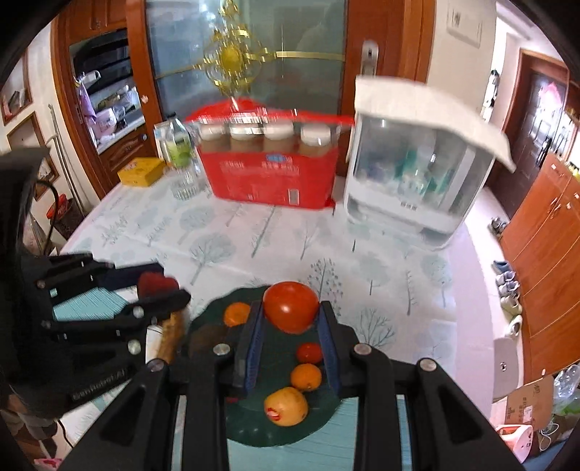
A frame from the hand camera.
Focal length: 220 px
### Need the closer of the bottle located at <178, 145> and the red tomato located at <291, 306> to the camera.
The red tomato.

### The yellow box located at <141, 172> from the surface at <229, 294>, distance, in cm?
Around 53.6 centimetres.

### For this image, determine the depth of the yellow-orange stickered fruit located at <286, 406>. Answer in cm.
Around 20.6 centimetres.

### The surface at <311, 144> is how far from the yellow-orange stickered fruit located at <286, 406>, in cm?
Around 39.3 centimetres.

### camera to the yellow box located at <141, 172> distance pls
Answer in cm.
Around 55.4 centimetres.

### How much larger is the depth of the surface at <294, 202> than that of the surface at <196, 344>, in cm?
Around 22.2 centimetres.

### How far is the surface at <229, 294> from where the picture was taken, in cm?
Around 33.2 centimetres.

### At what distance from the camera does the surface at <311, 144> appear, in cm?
Around 35.4 centimetres.

